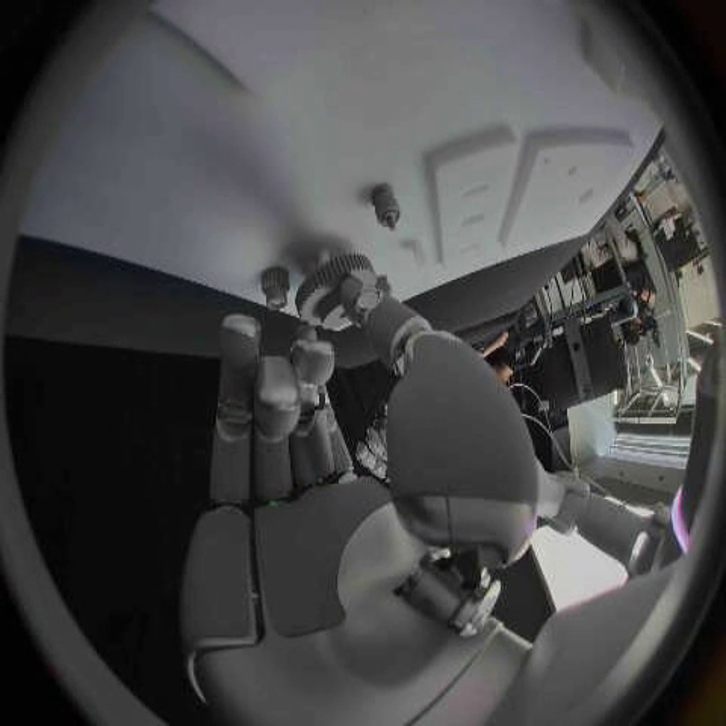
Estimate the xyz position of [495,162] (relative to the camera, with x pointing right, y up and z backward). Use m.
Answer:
(0.077, 0.089, -0.077)

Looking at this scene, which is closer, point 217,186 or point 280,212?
point 217,186

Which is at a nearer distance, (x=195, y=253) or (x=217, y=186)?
(x=217, y=186)

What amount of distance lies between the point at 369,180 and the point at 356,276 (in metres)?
0.044

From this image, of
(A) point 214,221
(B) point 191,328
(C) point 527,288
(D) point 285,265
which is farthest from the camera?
(C) point 527,288

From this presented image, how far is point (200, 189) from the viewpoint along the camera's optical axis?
2.50 inches

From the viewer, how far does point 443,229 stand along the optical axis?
0.432ft

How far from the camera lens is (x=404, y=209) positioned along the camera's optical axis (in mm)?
115

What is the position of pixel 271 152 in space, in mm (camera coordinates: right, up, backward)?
(-36, 71, -64)

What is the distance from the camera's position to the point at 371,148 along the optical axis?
7.4 cm

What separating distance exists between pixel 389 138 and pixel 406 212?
50 millimetres

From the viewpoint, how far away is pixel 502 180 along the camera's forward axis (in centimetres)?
8.9

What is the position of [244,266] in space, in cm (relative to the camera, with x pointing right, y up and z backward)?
(-7.9, 5.4, -12.4)

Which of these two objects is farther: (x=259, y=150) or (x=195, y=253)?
(x=195, y=253)

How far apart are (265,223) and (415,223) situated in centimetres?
9.9

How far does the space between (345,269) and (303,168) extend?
0.053m

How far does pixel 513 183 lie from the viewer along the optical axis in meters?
0.091

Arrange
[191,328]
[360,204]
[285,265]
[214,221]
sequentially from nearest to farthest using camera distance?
[214,221] → [360,204] → [285,265] → [191,328]

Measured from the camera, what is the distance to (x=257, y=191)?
0.258ft

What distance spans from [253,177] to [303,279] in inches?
3.49

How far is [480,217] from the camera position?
12.2cm

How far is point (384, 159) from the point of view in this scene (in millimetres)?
80

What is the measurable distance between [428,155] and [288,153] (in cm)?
6.8
